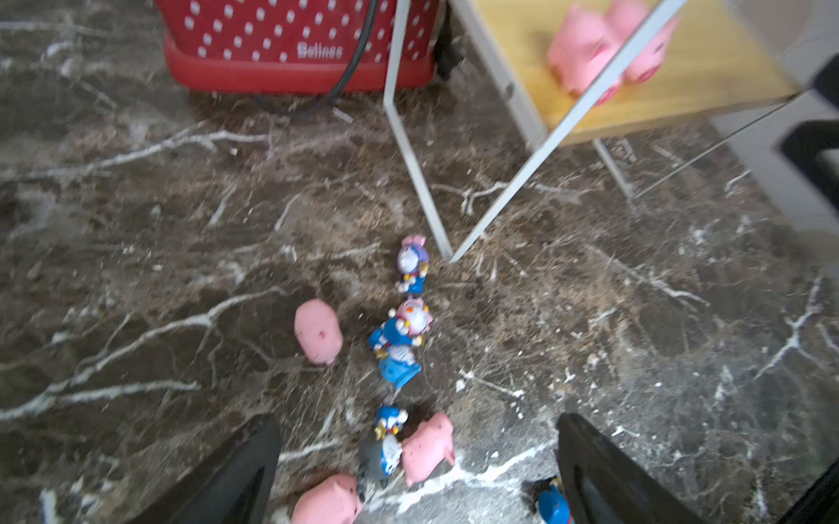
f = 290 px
(1) I'm aiming for the small glossy pink plastic pig at 587,44: left or right from here? Tell me briefly.
Solution: Right, that's it.
(2) Is the separation between the blue figurine at 412,259 and the tool tip below 0.1 metres?
Solution: No
(3) From the fingertips, how far forward (along the gripper axis) is the small glossy pink plastic pig at 587,44? Tell me briefly.
Solution: 0.12 metres or so.
